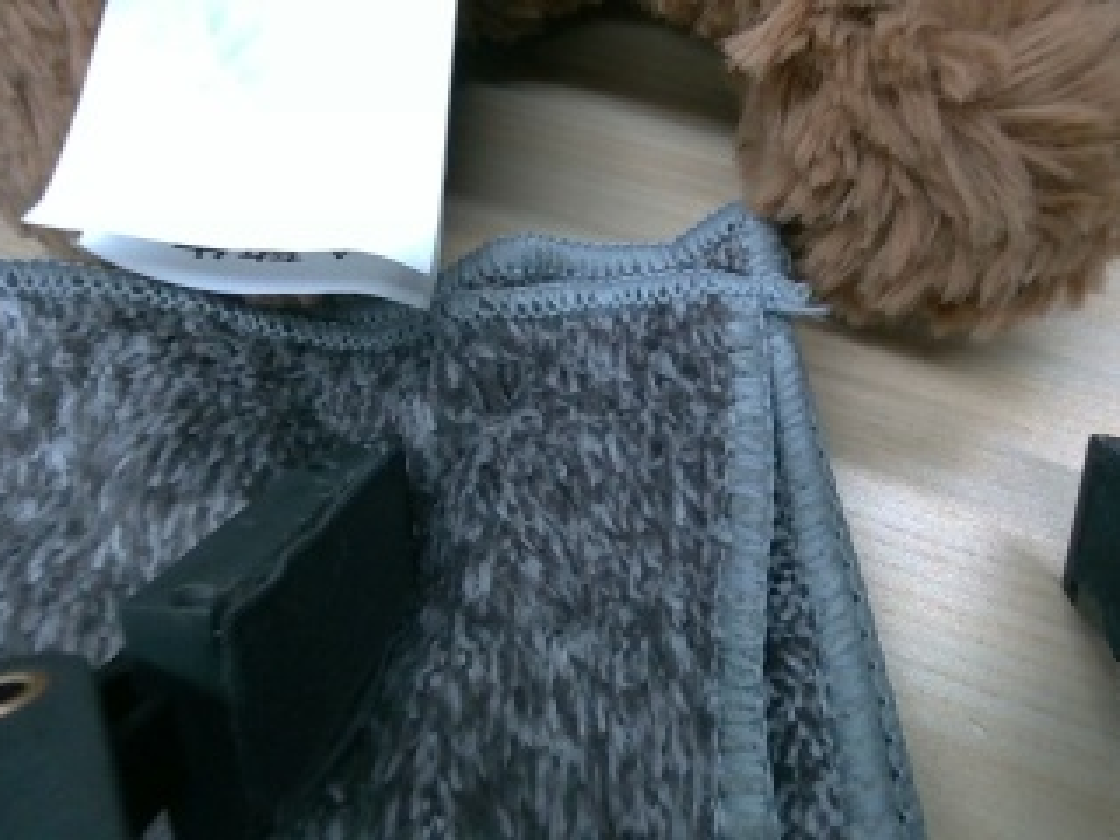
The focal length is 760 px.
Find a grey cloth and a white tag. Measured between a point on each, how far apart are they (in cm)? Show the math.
Grey cloth: at (635, 691), depth ≈ 8.0 cm
White tag: at (260, 131), depth ≈ 8.8 cm
Offset across the image ≈ 7.6 cm
Depth offset = 8.8 - 8.0 = 0.8 cm
Total distance = √(offset across the image² + depth offset²) = √(7.6² + 0.8²) = 7.6 cm
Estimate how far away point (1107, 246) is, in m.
0.091
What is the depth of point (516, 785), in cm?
7.7
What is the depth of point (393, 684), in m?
0.073
